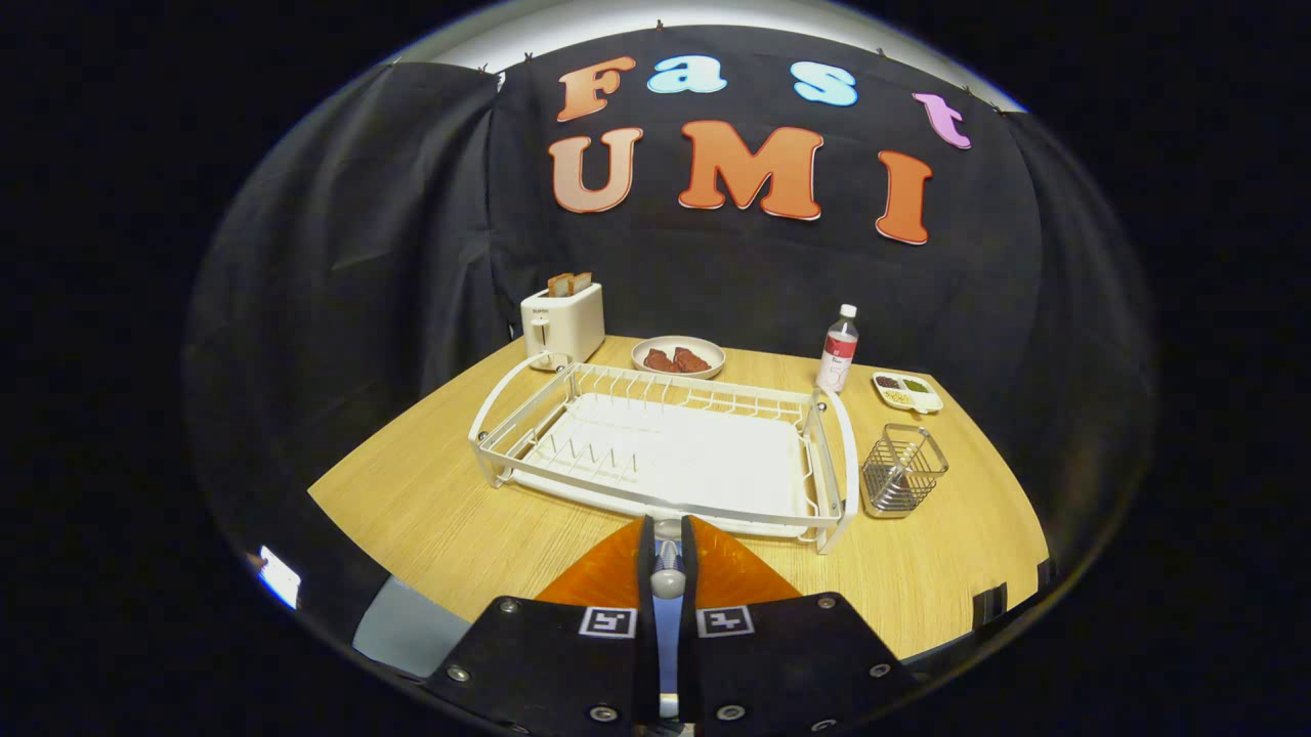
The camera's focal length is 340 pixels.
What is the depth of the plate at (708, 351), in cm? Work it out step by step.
Real size ≈ 19.3 cm
Edges: (633, 350), (725, 361)
Apparent size = √((725 − 633)² + (361 − 350)²) = 93 px
Depth = focal length × real size / apparent size = 340 × 19.3 / 93 = 70.6 cm
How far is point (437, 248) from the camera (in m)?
0.68
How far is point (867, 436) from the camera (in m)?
0.45
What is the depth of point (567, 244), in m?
0.83
